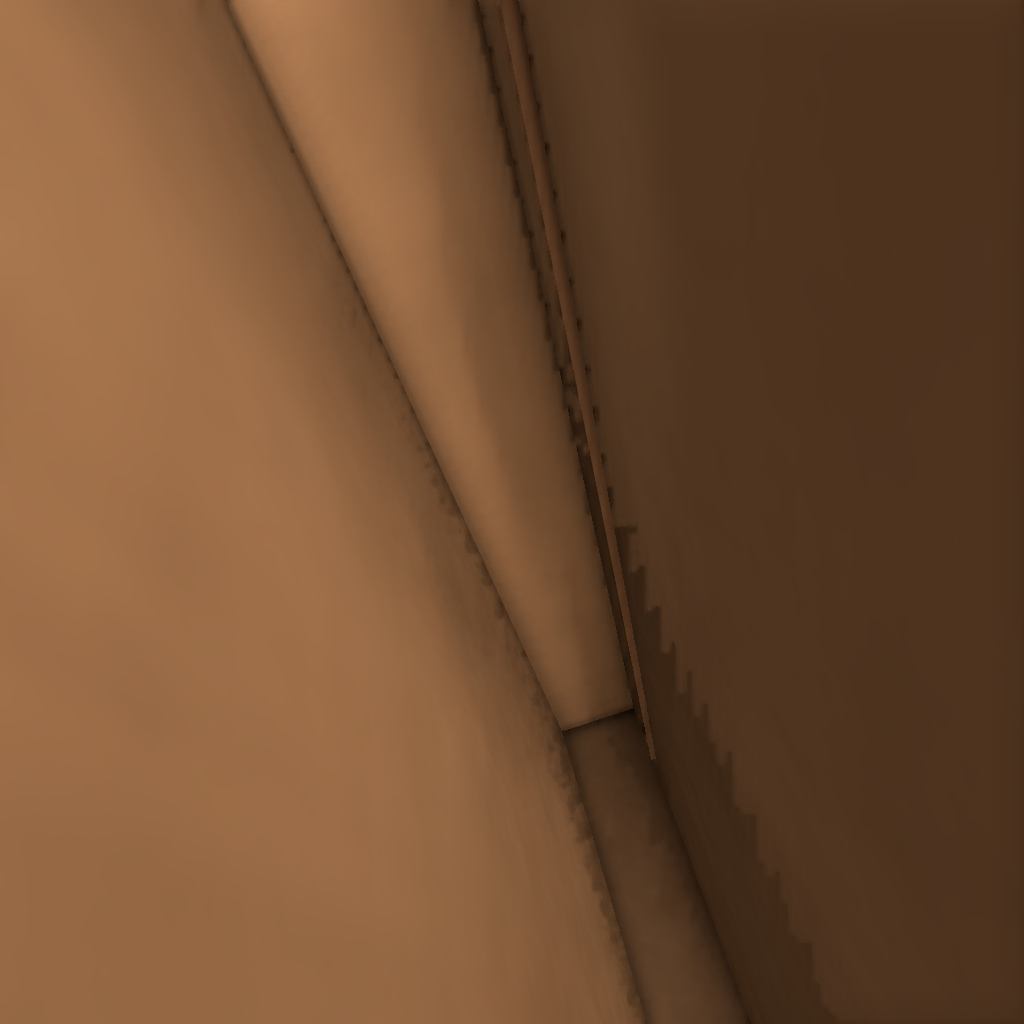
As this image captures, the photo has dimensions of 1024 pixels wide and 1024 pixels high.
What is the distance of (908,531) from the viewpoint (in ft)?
0.514

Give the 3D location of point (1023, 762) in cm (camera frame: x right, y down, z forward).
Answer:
(10.8, 5.3, 14.2)

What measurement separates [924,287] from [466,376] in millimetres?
639

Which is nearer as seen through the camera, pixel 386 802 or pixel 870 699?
pixel 870 699

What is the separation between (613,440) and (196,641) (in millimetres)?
420

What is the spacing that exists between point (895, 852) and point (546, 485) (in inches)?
27.31

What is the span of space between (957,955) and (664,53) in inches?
11.42

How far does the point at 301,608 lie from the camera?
24.0 cm

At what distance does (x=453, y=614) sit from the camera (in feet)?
1.850

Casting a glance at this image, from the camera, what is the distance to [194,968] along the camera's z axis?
0.421ft

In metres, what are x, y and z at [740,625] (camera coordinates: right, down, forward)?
(0.114, 0.057, 0.338)

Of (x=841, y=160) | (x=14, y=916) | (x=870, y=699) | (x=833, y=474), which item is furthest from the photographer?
(x=870, y=699)

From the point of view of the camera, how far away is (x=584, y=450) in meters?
0.780

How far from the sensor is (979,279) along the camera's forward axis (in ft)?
0.363

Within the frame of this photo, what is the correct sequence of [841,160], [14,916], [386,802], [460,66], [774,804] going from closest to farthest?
[14,916], [841,160], [386,802], [774,804], [460,66]

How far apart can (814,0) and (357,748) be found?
248 millimetres

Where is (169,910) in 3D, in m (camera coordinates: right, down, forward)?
(-0.064, 0.075, 0.127)

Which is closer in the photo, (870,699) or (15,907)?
(15,907)

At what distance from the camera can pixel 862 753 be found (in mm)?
231

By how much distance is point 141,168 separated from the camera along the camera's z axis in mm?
227

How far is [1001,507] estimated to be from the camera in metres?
0.123

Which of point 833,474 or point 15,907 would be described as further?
point 833,474

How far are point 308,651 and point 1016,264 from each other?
0.215 meters
